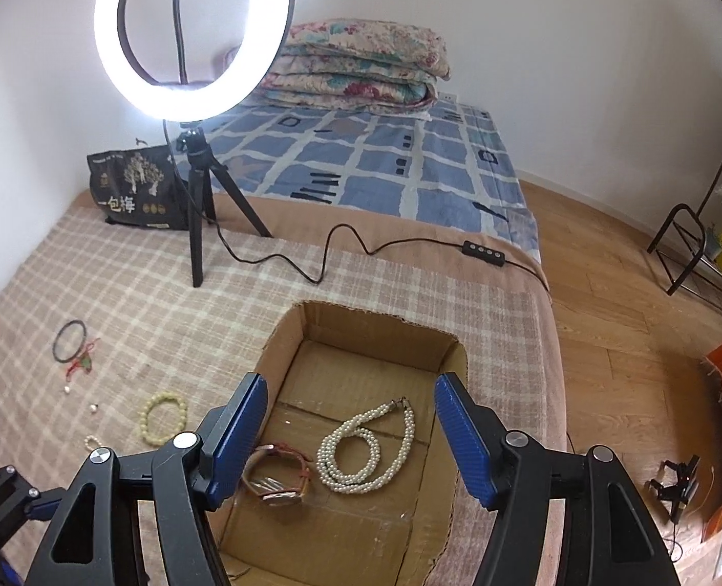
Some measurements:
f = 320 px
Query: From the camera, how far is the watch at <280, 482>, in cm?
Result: 23.5 cm
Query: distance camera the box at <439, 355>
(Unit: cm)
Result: 30.3 cm
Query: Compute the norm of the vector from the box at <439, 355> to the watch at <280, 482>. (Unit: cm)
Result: 19.4 cm
